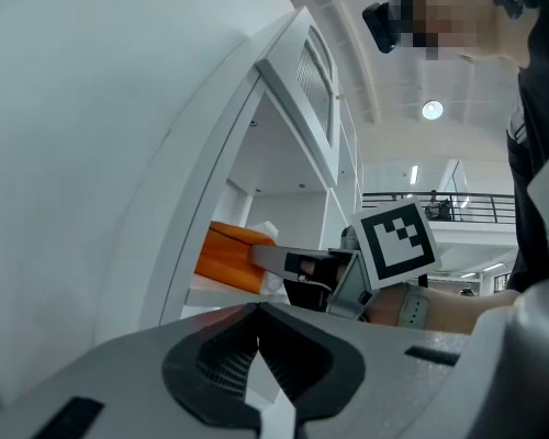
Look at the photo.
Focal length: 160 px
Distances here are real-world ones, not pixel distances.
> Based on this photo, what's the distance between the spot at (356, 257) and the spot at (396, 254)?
3.2 cm.
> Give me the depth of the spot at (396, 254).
11.4 cm.
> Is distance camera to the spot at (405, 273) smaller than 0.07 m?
Nope.
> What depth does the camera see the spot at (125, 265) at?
7.4 cm.
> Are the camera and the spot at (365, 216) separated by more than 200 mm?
Nope.
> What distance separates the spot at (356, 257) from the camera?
12.7 cm.
